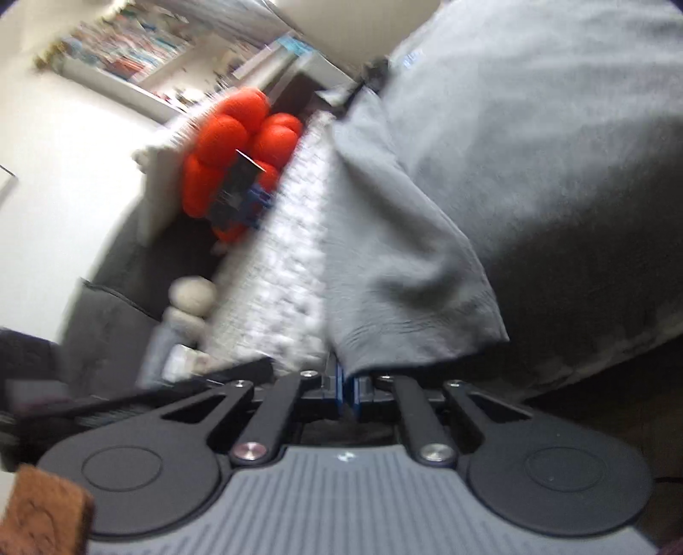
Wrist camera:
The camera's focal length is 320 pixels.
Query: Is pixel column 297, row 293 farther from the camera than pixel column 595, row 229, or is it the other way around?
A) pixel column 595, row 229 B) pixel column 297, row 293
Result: B
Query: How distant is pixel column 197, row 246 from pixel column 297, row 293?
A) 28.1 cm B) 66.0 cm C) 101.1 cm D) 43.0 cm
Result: B
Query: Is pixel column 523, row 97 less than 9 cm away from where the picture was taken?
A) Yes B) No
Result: B
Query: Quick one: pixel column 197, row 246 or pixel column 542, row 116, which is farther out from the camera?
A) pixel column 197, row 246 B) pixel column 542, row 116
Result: A
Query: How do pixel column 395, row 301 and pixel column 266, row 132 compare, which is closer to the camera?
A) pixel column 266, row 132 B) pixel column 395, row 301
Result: B
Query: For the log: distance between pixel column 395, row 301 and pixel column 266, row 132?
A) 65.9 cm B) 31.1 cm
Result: A
